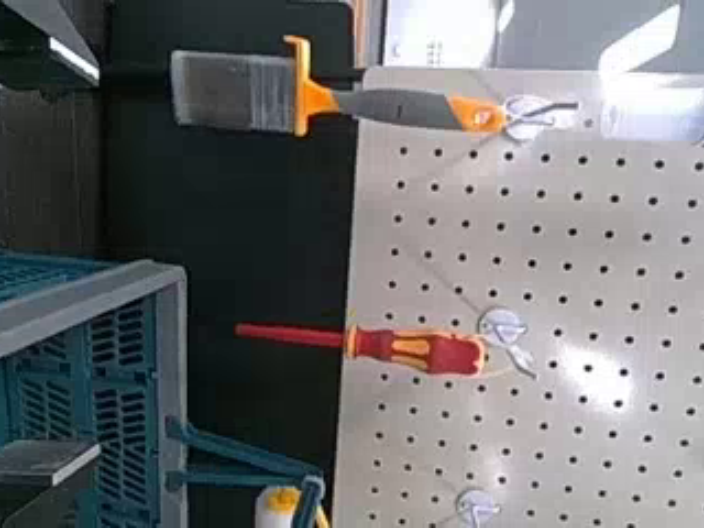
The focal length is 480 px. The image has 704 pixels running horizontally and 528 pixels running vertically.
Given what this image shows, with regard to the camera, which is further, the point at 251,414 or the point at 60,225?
the point at 251,414

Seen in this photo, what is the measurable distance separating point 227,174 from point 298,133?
0.124 m

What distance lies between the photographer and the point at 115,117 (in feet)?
1.449

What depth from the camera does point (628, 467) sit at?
42.7 cm

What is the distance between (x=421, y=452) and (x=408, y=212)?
224 millimetres

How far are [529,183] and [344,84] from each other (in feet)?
0.588

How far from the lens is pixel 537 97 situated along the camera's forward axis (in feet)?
1.266

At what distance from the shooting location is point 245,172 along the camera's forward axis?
43.7cm

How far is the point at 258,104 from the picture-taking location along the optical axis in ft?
1.112

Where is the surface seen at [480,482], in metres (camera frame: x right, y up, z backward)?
(0.119, -0.204, -0.444)

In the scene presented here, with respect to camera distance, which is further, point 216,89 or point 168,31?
point 168,31

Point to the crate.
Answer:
(51, 375)

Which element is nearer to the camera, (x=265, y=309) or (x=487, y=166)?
(x=487, y=166)

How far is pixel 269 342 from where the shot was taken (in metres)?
0.462

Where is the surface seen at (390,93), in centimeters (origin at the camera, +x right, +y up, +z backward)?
(2.6, 11.7, -32.9)

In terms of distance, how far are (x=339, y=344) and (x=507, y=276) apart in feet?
0.527

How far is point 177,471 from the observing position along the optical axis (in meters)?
0.362

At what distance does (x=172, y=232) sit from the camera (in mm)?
453
